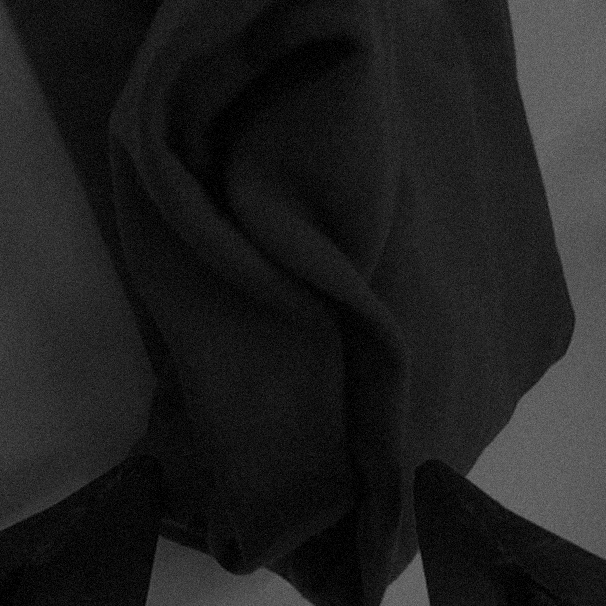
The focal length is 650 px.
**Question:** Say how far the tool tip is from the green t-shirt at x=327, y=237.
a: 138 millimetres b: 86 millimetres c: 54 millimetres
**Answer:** c

